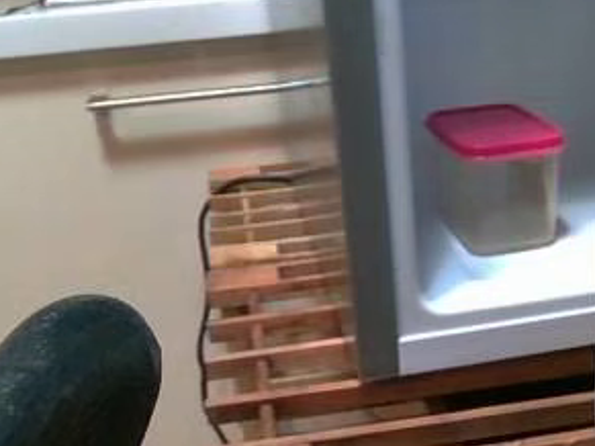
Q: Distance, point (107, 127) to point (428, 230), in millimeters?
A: Around 405 millimeters
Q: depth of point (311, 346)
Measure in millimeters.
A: Around 469 millimeters
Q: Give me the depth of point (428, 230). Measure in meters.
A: Around 0.497 meters
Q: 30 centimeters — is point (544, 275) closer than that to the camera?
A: No
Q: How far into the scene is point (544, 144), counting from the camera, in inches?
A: Around 17.6 inches
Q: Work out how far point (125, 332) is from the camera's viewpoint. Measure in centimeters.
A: Around 9.4 centimeters
